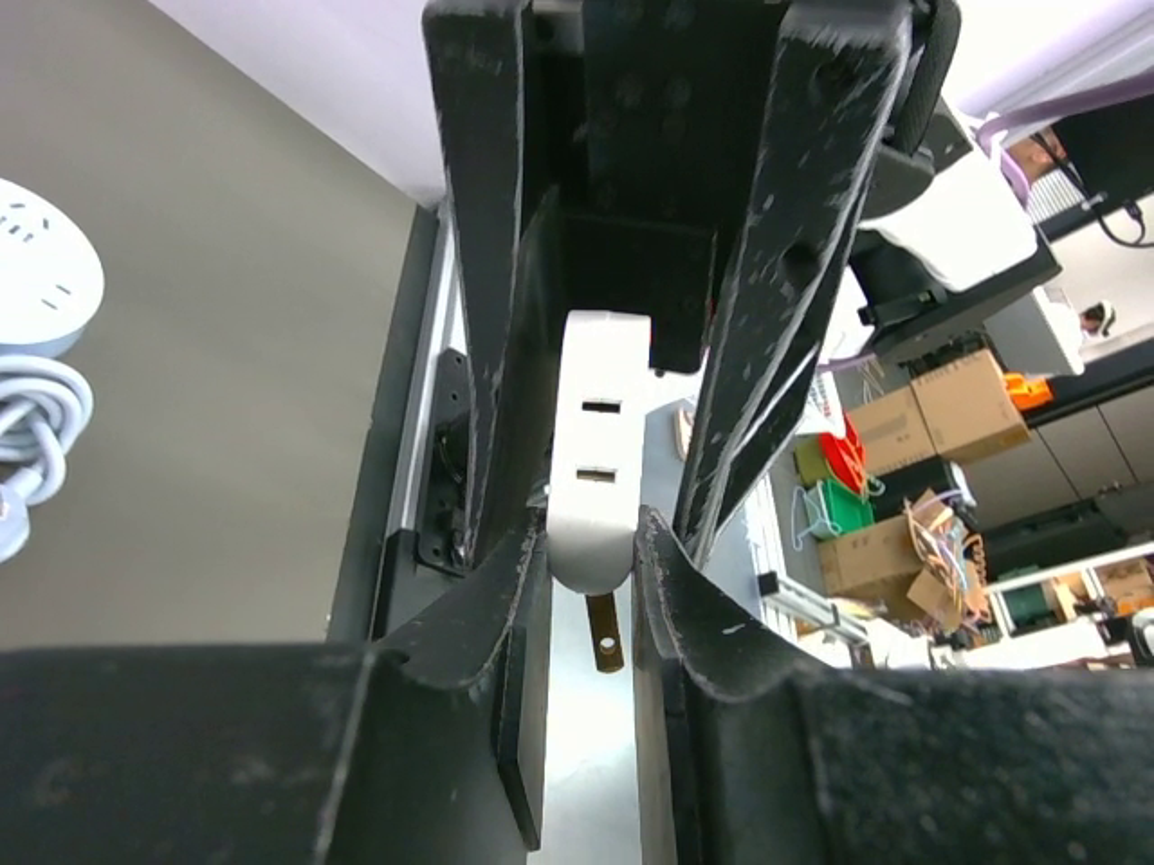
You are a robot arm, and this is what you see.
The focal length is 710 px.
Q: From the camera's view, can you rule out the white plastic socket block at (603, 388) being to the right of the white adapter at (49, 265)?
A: no
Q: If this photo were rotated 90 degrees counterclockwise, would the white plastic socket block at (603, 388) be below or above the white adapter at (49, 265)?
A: above
